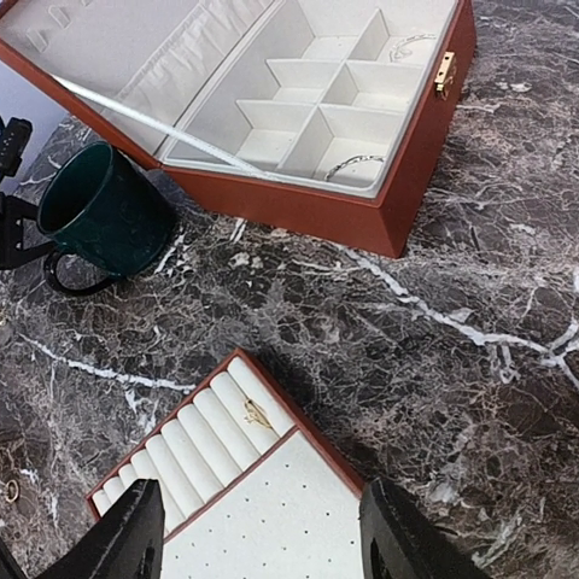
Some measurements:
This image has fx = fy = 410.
**Question:** Does a tool sliding straight from the dark green cup to the jewelry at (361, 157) move toward the image's left edge?
**Answer:** no

**Question:** Suppose the picture is mirrored left-to-right. Is the jewelry then to the left or right of the dark green cup?
**Answer:** left

